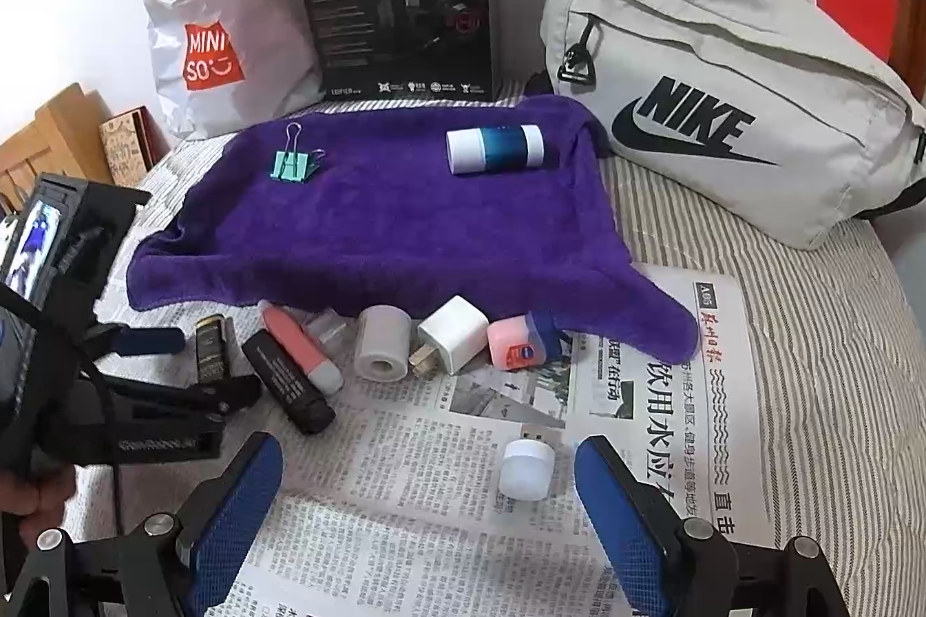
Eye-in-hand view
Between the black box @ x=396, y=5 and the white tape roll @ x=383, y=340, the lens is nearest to the white tape roll.
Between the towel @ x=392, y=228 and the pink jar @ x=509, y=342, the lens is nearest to the pink jar.
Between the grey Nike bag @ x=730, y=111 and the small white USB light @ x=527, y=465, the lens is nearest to the small white USB light.
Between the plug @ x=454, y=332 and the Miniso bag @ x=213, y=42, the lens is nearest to the plug.
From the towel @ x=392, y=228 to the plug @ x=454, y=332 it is 11.9 cm.
